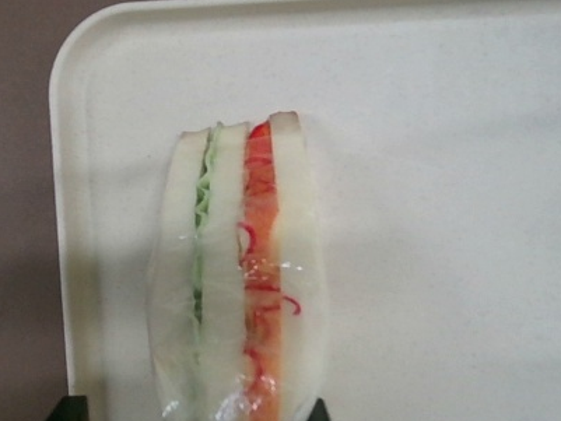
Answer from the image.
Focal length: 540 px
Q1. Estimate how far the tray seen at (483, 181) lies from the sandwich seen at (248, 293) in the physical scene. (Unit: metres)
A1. ~0.114 metres

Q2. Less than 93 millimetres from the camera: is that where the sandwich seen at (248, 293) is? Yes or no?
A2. no

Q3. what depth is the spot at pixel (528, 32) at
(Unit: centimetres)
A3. ~21.2 centimetres

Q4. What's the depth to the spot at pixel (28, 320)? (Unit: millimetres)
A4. ~222 millimetres

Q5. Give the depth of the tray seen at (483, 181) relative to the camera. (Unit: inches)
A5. ~8.4 inches

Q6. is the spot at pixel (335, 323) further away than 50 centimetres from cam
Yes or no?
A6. no

